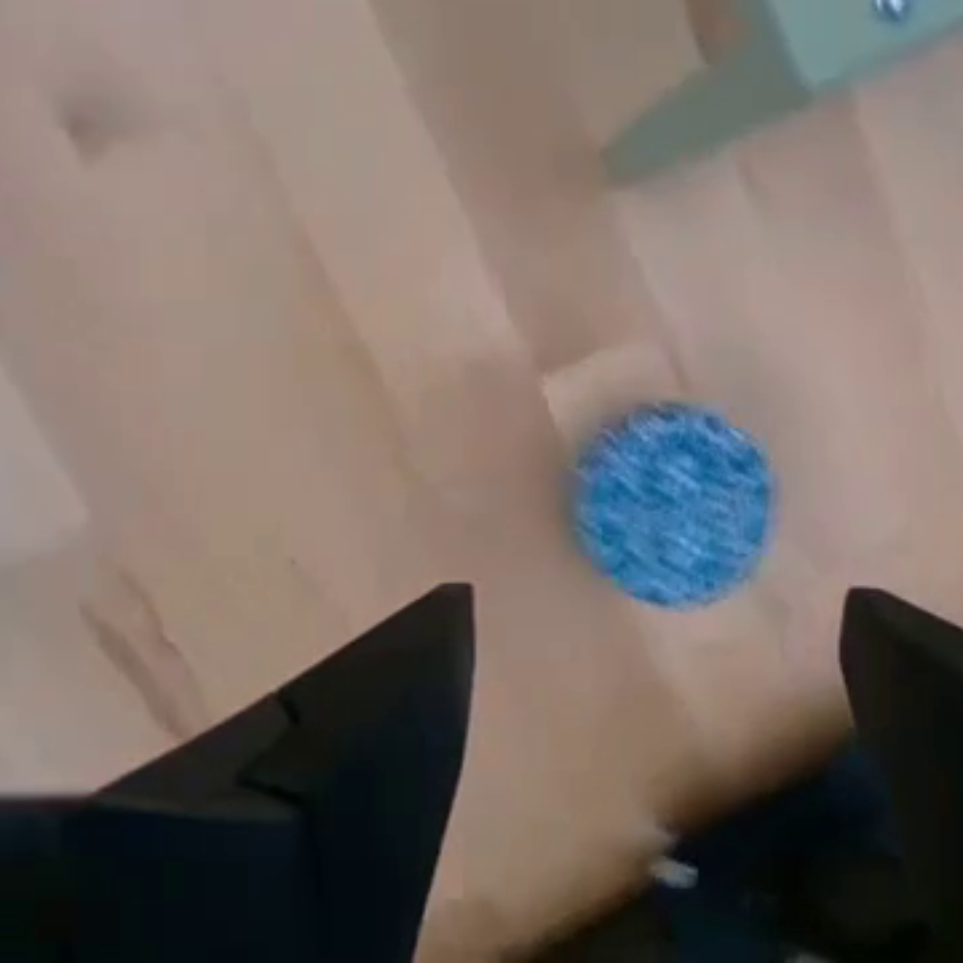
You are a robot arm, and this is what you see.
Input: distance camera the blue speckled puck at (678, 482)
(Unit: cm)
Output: 26cm
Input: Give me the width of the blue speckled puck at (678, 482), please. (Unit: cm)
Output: 6cm
